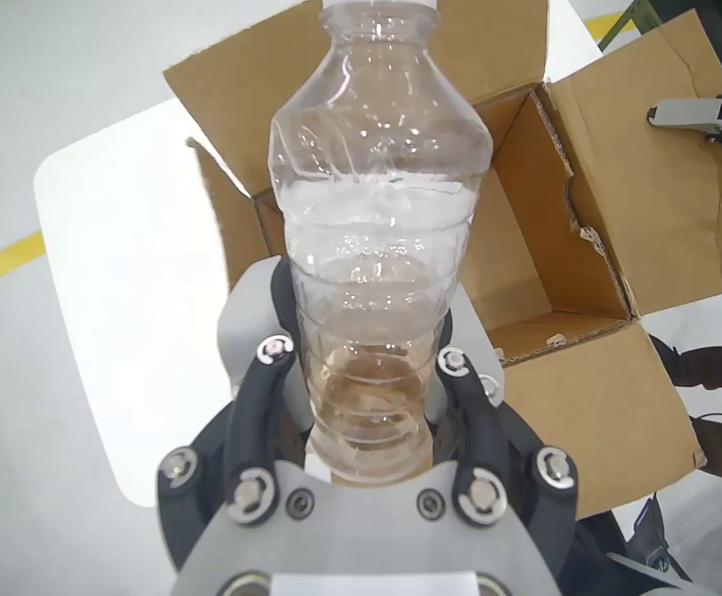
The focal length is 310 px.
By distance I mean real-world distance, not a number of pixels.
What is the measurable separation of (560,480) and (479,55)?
1.150ft

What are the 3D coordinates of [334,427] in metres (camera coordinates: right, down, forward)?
(-0.010, 0.049, 0.117)

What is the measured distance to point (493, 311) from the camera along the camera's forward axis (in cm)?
44.9

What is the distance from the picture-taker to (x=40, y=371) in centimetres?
109.9

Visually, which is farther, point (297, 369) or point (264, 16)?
point (264, 16)

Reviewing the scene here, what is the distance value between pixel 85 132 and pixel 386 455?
1.681 metres

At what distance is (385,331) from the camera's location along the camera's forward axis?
0.301 feet

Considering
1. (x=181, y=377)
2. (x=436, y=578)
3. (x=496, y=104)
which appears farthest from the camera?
(x=181, y=377)

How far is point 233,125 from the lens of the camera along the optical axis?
0.278 meters

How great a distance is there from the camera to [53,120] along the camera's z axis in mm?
1163

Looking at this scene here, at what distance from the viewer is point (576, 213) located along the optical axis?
32.9 centimetres

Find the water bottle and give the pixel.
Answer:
(377,201)

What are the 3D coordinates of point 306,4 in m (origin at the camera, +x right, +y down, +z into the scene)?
(-0.043, -0.226, 0.220)

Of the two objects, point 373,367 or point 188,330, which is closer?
point 373,367

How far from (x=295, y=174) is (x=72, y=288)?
22.96 inches

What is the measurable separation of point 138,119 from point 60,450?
125.2 centimetres

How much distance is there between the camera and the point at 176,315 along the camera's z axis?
464 mm

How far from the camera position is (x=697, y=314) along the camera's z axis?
1002 mm
